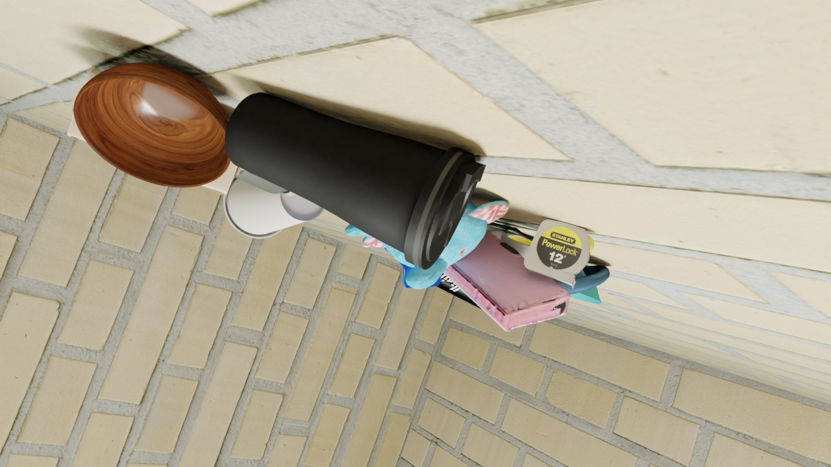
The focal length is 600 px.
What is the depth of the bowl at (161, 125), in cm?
59.9
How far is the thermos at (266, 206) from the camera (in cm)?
103.1
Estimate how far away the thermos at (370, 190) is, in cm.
52.5
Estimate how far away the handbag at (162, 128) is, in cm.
73.8
